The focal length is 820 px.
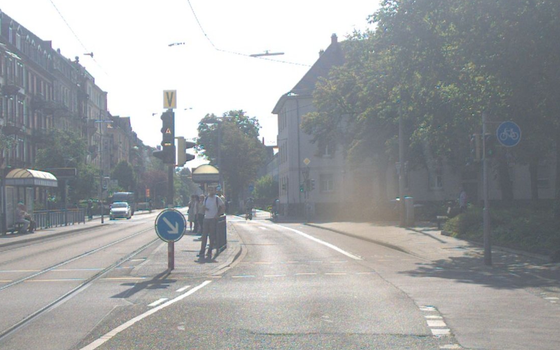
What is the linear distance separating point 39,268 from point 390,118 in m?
30.8

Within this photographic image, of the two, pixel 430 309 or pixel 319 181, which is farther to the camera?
pixel 319 181

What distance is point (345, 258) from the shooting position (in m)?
22.2

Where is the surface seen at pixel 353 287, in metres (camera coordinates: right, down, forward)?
(1.31, 1.89, 14.42)

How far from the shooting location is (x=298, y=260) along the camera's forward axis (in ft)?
69.2

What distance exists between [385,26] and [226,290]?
44.2 ft

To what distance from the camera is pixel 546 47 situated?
22408 millimetres

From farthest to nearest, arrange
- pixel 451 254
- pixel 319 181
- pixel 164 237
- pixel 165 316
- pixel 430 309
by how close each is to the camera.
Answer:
pixel 319 181, pixel 451 254, pixel 164 237, pixel 430 309, pixel 165 316

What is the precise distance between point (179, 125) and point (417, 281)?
6.18m

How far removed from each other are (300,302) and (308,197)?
47811 mm

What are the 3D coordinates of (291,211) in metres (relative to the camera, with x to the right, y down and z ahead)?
(1.06, 3.10, 73.38)

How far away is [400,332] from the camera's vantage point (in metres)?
9.55

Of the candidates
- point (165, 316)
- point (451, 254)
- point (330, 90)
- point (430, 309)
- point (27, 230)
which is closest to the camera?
point (165, 316)

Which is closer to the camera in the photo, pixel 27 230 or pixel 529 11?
pixel 529 11

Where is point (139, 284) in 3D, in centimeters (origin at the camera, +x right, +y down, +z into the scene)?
(-259, 192, 1499)

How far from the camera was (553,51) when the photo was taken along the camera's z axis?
72.9 feet

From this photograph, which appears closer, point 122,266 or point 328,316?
point 328,316

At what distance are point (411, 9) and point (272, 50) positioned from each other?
48.6 ft

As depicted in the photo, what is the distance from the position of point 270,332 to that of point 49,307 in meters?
4.18

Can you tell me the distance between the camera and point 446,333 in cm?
961

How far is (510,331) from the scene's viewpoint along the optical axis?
9532 millimetres

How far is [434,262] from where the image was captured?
20.8 meters

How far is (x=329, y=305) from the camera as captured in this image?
11869mm
